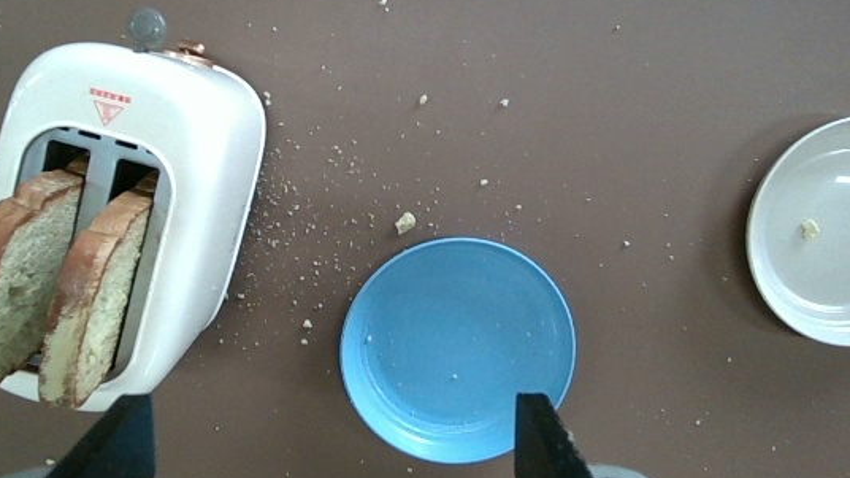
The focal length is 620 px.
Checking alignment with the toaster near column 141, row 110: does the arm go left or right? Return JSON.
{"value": "left"}
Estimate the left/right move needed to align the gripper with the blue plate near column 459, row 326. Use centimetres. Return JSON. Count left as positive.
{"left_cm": -8.2}
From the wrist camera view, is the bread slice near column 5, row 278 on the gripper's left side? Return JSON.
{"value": true}
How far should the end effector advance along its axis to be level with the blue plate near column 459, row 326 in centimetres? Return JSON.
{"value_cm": 35.7}
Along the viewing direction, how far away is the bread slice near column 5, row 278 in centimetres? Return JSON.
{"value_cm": 30.0}
